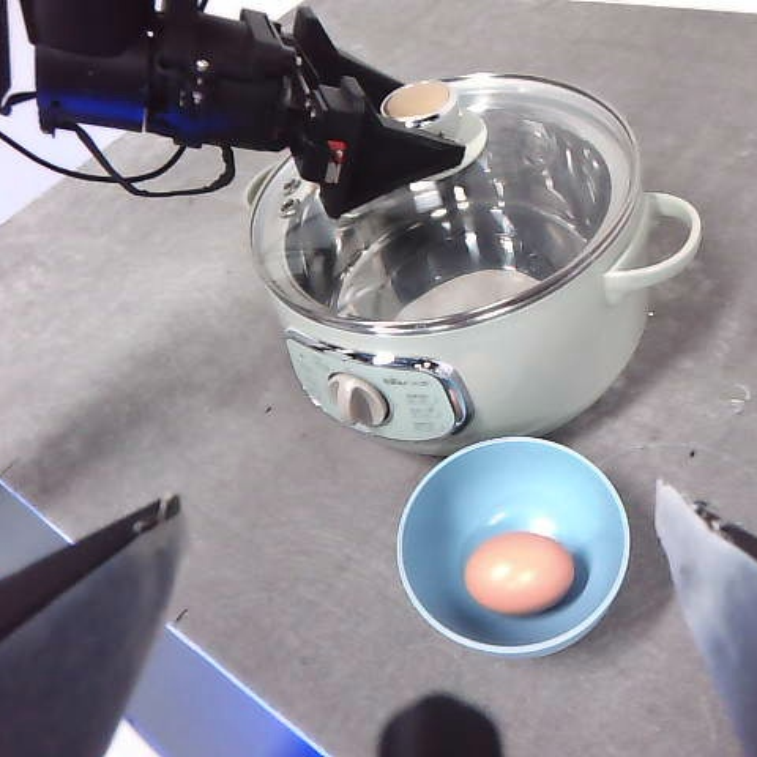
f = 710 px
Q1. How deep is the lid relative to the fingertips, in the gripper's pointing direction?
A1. 424 millimetres.

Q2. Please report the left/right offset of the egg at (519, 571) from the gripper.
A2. 48 millimetres right.

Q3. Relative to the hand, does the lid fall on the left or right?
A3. Right.

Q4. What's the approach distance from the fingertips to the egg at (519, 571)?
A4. 196 millimetres.

